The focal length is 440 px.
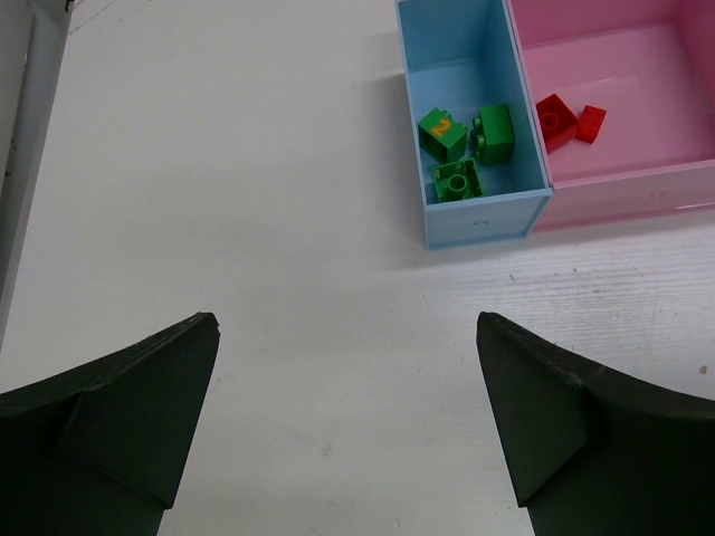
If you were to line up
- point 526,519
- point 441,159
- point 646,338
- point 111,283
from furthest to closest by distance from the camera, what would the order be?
point 111,283, point 441,159, point 646,338, point 526,519

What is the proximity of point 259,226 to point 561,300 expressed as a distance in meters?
0.24

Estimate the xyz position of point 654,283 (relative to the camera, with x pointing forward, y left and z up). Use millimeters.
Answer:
(298, -202, -6)

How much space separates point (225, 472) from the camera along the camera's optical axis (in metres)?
0.31

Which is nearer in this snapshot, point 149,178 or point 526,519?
point 526,519

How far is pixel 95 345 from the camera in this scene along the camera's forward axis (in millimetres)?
352

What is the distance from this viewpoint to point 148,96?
416 mm

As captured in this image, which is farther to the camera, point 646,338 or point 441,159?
point 441,159

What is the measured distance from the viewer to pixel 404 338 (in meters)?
0.31

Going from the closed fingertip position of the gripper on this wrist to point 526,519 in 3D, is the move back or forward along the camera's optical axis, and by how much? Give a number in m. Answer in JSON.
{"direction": "back", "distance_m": 0.043}

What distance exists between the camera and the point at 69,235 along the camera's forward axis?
386 millimetres

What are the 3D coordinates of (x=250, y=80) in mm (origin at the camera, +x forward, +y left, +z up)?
(401, 101, 178)

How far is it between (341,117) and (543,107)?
0.16 m

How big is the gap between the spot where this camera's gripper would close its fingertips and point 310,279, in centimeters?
19.2

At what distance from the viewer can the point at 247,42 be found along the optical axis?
1.358 feet

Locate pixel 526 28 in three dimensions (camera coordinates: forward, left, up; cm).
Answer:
(34.3, -13.1, 19.5)

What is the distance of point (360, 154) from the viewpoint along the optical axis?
1.185ft

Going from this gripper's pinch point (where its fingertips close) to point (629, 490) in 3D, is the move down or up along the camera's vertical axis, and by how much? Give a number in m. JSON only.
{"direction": "down", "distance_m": 0.017}

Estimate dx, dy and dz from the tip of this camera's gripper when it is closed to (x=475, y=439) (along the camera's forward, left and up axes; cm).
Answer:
(13.9, -8.2, -9.3)

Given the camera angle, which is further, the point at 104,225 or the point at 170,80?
the point at 170,80

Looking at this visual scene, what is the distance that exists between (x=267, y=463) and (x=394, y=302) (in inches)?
5.73

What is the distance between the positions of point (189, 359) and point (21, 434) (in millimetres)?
62

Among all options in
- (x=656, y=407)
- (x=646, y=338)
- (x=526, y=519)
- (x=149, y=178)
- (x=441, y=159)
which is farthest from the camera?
(x=149, y=178)

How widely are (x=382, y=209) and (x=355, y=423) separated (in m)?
0.16

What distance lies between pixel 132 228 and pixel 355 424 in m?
0.25

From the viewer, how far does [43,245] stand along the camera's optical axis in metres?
0.39

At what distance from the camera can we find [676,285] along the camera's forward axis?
11.61 inches
